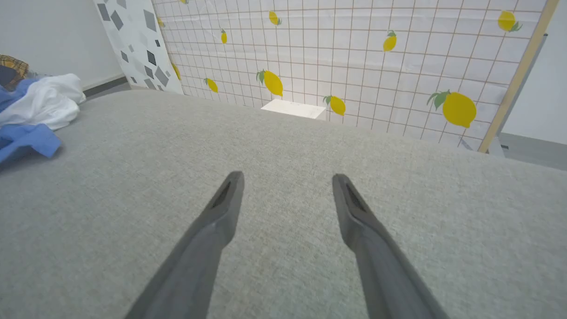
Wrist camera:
Euclidean the garment located at (x=37, y=108)–the wall located at (x=353, y=47) (millimeters): 694
point (x=477, y=194) observed depth (millimeters): 163
direct distance the pale wooden strip located at (x=522, y=71)–point (x=408, y=37) (millimeters): 261
